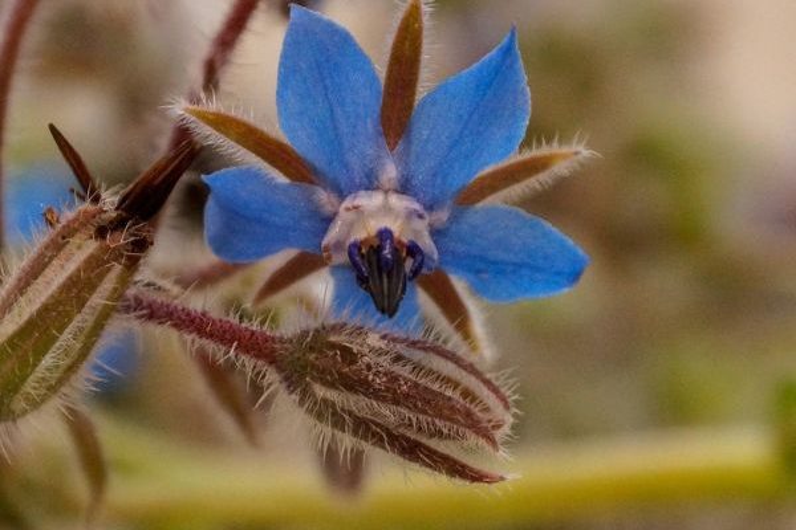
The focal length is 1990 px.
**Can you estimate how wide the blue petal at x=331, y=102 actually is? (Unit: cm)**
0.7 centimeters.

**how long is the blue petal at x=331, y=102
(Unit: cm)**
1.3 centimeters.

